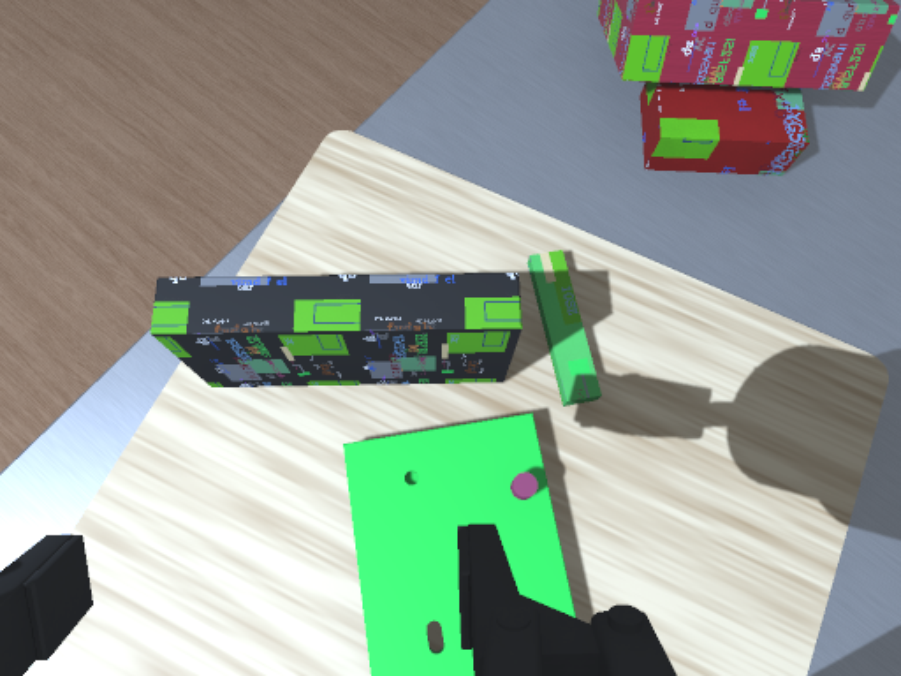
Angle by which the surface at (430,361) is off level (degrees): 90
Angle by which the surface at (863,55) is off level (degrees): 62
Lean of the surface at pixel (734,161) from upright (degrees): 0
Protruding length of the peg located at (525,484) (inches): 0.4
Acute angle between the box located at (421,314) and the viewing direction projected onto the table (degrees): 85
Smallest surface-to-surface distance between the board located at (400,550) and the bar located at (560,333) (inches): 0.7
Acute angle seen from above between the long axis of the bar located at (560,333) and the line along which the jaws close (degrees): 81
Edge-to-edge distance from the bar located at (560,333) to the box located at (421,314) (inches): 0.9
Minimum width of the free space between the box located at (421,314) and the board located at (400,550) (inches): 0.8
